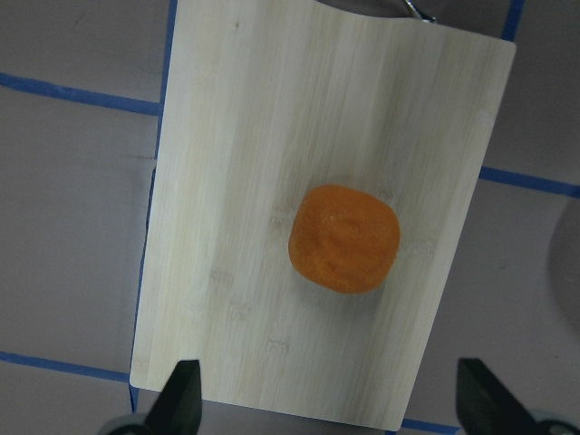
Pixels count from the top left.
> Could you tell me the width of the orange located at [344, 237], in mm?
69 millimetres
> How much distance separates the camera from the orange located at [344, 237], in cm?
Looks like 26.2 centimetres.
